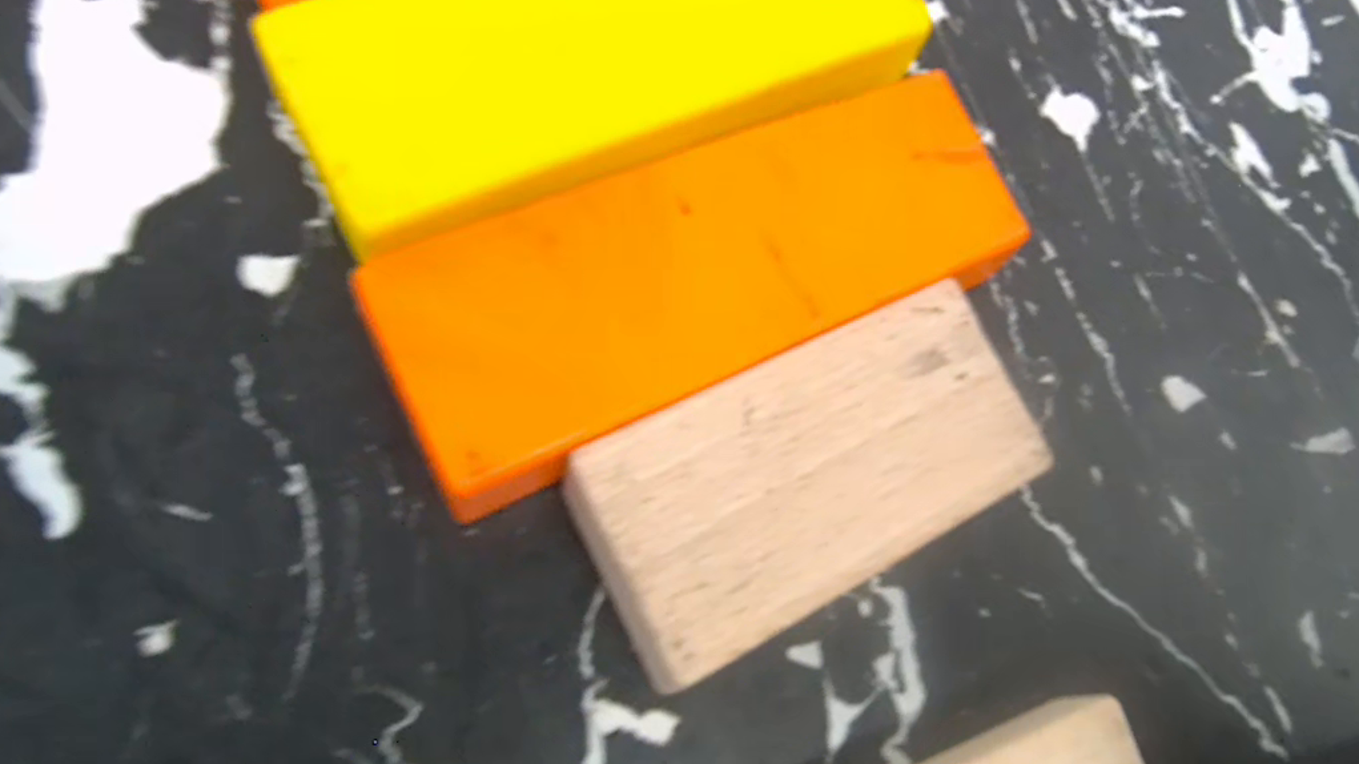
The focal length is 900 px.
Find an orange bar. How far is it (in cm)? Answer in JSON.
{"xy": [559, 317], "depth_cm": 10.8}
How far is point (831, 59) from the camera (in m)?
0.131
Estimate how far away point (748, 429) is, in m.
0.112
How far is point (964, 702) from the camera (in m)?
0.126
